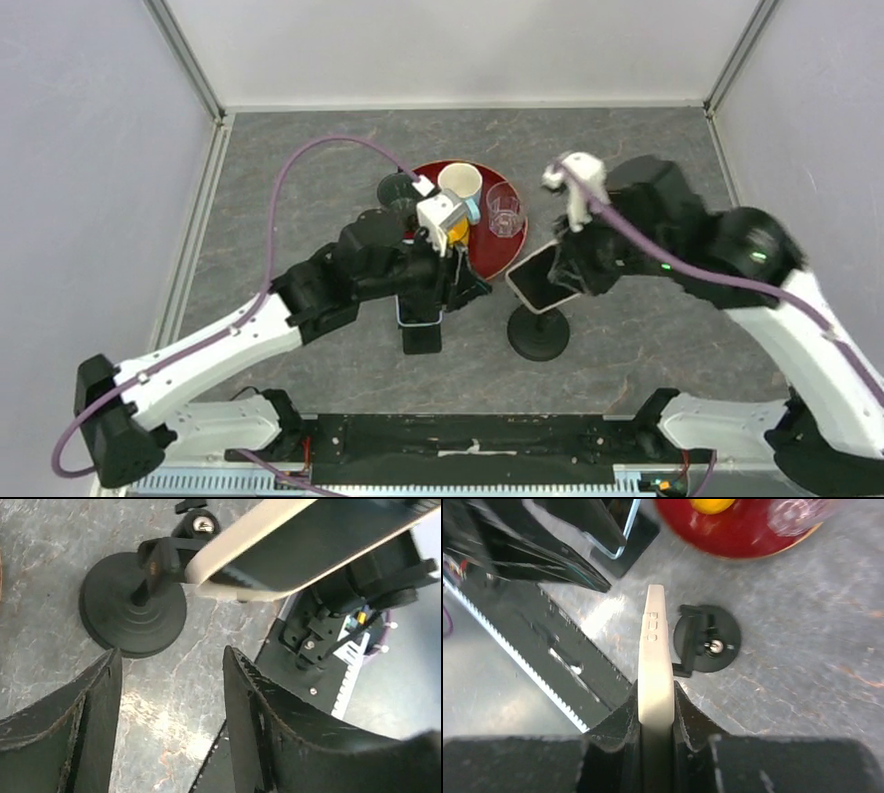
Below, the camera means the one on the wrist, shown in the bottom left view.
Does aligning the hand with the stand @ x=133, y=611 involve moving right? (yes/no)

No.

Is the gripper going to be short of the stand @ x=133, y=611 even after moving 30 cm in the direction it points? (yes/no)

No.

